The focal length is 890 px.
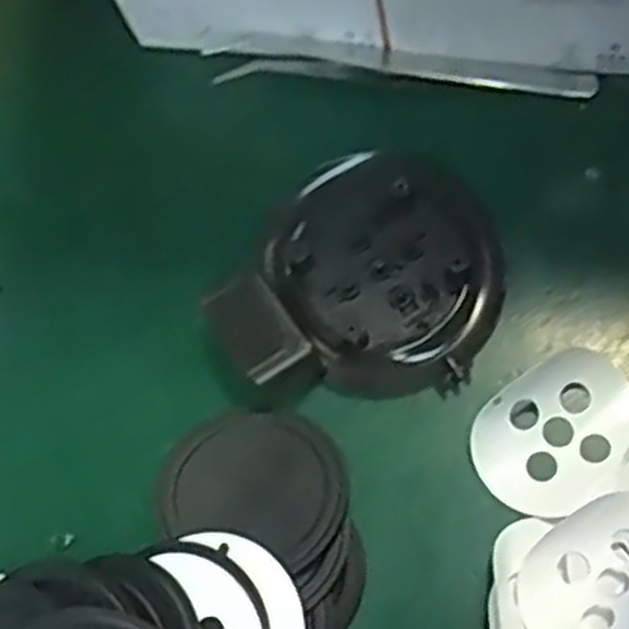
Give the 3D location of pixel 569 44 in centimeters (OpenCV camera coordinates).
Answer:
(9.6, -9.8, 34.1)

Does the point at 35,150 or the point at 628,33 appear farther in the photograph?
the point at 35,150

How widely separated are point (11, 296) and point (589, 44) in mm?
232

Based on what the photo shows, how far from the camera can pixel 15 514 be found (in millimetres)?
326

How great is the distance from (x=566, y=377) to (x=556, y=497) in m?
0.043

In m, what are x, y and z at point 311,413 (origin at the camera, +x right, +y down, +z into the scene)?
(0.000, 0.035, 0.314)

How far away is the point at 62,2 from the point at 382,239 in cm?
16.6

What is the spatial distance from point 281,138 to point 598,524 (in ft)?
0.616

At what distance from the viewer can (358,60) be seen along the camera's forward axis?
0.370 metres

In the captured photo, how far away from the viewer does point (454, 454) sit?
0.300 meters

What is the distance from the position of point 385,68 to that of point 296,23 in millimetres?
36

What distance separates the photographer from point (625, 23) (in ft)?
1.081

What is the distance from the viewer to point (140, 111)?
383mm

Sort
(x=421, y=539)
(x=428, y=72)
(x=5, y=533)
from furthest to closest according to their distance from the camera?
(x=428, y=72) > (x=5, y=533) > (x=421, y=539)

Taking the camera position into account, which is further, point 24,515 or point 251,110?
point 251,110

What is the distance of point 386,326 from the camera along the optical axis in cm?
32.3

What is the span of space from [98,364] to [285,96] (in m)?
0.125

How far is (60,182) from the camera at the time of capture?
37.2 centimetres

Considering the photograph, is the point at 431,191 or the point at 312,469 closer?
the point at 312,469

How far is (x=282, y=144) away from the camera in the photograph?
1.183ft

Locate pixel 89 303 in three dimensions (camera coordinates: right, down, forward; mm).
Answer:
(-79, -1, 350)

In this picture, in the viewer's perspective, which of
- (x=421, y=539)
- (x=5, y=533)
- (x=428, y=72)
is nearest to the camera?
(x=421, y=539)

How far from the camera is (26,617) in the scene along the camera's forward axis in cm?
28.0
